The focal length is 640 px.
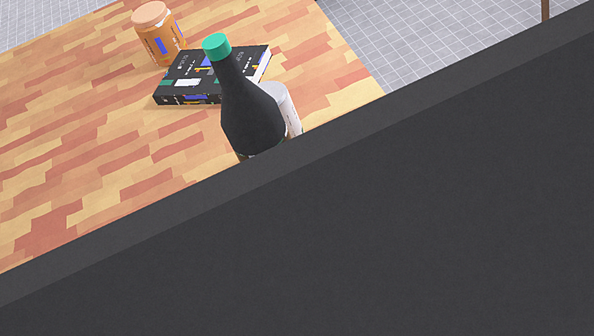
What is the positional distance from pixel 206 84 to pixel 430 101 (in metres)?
0.91

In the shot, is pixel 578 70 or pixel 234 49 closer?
pixel 578 70

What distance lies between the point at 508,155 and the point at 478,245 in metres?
0.07

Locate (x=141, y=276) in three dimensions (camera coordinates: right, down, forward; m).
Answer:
(-0.071, 0.049, 0.291)

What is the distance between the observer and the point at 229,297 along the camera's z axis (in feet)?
1.05

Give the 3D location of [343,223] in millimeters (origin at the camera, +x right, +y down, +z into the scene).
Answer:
(23, 27, 312)

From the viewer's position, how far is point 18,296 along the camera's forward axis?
277 mm

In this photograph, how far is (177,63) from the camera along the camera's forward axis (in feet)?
4.06

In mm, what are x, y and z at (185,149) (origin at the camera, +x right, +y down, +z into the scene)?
(-190, -32, 1089)

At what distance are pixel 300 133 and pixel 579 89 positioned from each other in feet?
2.26

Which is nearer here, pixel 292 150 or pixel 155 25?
pixel 292 150

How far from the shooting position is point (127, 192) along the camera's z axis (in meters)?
1.06

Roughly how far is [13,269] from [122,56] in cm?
114.1

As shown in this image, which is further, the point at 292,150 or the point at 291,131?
the point at 291,131

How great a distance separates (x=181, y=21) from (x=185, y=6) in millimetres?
57

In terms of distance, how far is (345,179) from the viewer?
0.29 m

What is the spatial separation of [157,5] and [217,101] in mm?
250

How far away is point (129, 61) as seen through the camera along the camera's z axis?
4.406 feet

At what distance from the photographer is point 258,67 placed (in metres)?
1.16

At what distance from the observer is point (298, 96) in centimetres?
109.6

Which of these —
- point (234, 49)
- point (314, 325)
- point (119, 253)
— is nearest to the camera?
point (119, 253)

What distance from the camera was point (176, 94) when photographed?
1.17 meters

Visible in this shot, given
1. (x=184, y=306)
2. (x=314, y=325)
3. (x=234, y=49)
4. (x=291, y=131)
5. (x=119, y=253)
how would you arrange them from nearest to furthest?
(x=119, y=253), (x=184, y=306), (x=314, y=325), (x=291, y=131), (x=234, y=49)
